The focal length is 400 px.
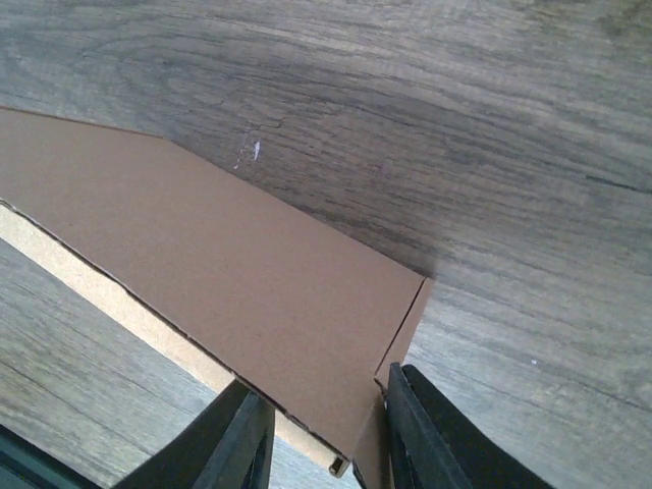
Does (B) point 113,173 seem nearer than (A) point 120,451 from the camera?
Yes

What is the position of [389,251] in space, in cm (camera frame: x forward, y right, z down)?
(23.2, 3.8, 0.4)

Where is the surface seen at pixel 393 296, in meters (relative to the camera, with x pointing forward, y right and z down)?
(0.168, 0.029, 0.022)

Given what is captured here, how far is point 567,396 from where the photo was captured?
8.10 inches

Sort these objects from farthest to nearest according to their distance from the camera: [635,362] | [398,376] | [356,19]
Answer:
[356,19] → [635,362] → [398,376]

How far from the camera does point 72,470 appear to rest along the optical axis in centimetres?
28.9

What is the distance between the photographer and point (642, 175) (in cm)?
20.0

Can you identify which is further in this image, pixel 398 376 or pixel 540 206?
pixel 540 206

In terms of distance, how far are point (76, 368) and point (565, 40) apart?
0.38m

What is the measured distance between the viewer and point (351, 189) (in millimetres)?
239

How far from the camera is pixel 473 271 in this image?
8.65 inches

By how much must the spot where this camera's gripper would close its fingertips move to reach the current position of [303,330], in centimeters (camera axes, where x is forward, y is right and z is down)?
(1.4, -0.7, -1.1)

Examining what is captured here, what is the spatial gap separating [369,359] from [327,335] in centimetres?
1.3

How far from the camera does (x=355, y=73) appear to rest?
0.24 metres

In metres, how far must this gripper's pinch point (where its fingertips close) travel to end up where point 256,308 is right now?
0.03

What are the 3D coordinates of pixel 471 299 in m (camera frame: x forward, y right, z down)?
(0.220, 0.081, 0.030)

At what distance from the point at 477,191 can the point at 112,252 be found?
0.609 ft

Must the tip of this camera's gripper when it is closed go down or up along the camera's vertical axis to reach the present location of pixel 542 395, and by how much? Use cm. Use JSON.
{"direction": "down", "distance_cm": 4.6}

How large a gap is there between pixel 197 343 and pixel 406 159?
17.8cm

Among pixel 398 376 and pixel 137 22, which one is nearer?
pixel 398 376

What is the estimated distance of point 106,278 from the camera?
3.76 inches

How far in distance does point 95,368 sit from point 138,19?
0.829 feet

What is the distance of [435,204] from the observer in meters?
0.23

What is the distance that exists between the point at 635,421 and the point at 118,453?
1.040 ft

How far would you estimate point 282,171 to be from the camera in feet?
0.82

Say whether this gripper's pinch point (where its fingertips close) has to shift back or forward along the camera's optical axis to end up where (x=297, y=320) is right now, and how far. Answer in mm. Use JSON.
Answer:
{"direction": "forward", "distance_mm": 18}

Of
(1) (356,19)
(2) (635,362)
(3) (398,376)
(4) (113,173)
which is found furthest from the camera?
(1) (356,19)
